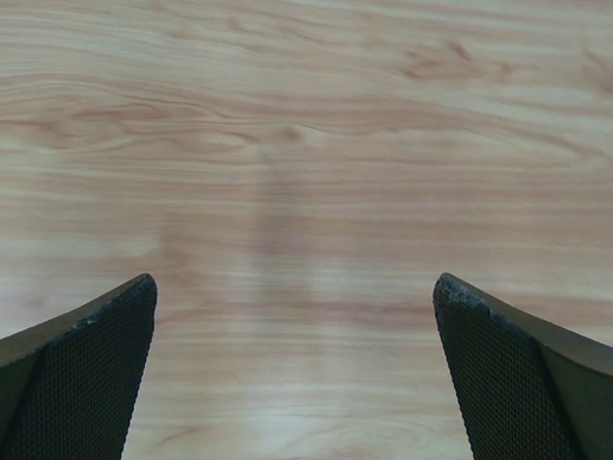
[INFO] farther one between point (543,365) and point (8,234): Point (8,234).
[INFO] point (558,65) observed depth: 14 in.
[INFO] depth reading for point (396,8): 13 in.
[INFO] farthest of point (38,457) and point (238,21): Point (238,21).
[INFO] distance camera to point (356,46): 12 in.
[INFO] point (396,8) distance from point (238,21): 4 in.
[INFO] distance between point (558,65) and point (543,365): 13 in.
